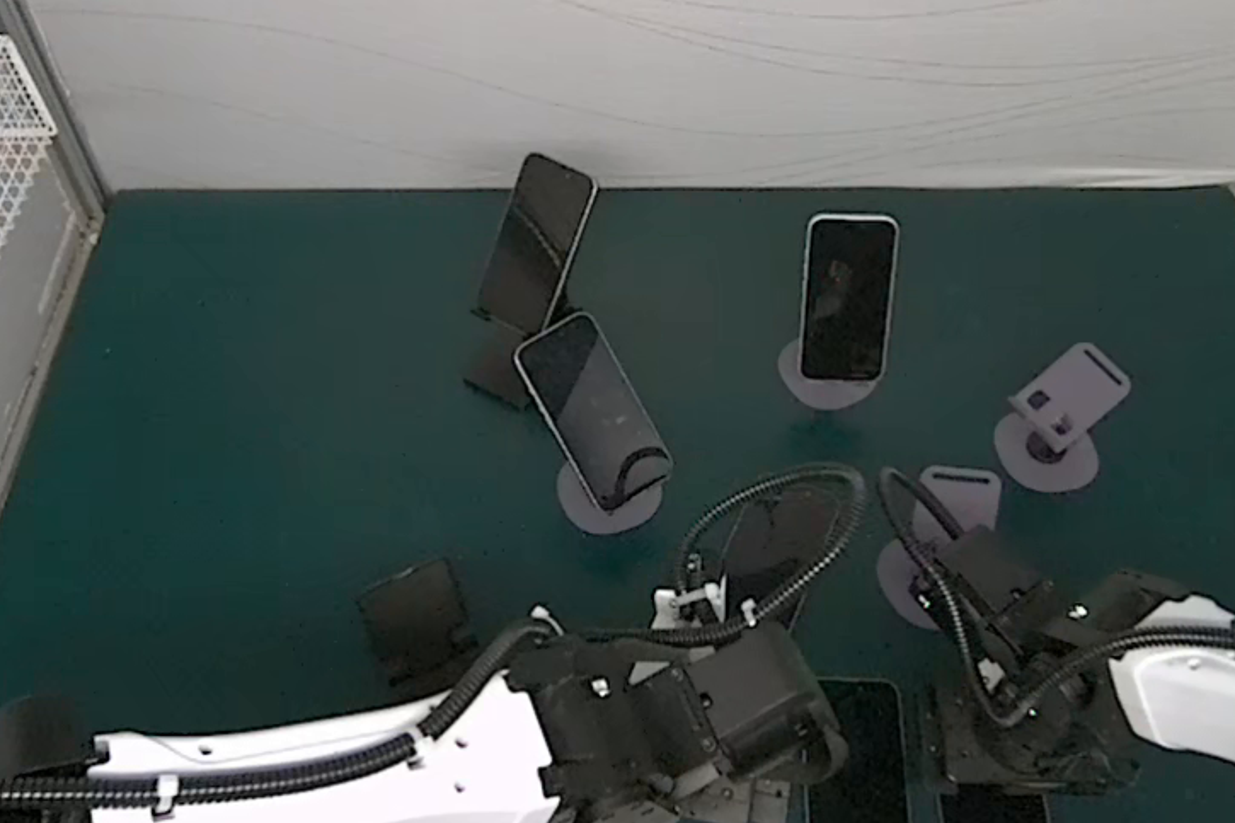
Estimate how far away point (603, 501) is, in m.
0.954
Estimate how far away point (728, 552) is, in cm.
98.0
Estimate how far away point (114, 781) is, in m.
0.445
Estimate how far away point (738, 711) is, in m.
0.583
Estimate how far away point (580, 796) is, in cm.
51.6
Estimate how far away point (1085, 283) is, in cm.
119.6
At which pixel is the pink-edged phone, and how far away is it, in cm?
(753, 540), 99.0 cm
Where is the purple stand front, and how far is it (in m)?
(1048, 442), 0.996 m
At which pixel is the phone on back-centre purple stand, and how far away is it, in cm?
(571, 367), 94.9 cm
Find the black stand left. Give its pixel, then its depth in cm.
(411, 614), 84.3 cm
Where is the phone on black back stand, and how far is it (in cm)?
(510, 292), 106.0 cm
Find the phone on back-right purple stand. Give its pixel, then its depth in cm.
(849, 305), 102.4 cm
